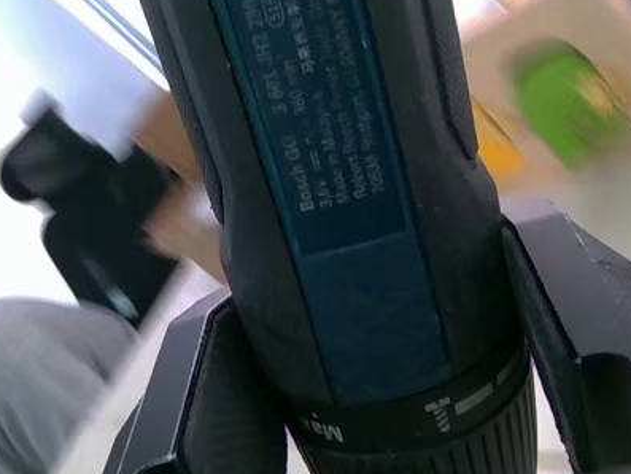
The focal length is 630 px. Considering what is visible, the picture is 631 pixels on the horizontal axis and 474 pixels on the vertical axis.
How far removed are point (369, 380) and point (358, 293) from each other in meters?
0.011

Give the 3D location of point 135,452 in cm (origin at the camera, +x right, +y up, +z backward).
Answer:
(-1.8, -2.2, -6.5)

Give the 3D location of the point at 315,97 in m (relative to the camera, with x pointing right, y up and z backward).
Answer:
(0.000, 0.014, -0.063)

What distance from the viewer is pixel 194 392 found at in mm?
69

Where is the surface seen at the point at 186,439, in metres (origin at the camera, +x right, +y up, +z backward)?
(-0.013, -0.020, -0.063)

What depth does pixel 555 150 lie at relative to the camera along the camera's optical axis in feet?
1.279

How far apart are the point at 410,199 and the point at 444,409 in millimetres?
26

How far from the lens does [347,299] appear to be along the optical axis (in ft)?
0.229

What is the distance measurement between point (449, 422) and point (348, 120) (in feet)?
0.125

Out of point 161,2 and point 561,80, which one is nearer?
point 161,2

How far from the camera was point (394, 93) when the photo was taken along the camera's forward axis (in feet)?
0.206

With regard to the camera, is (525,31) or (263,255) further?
(525,31)

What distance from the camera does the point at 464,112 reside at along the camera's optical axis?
69 millimetres

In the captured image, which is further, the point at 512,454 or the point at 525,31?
the point at 525,31

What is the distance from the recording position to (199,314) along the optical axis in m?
0.083

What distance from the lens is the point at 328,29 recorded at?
0.199 feet

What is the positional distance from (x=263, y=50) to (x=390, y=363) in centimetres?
3.7

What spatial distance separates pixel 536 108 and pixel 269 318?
1.131 ft

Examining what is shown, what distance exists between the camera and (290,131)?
6.4 centimetres

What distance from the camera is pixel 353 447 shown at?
78 mm

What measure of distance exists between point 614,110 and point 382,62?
0.352 meters
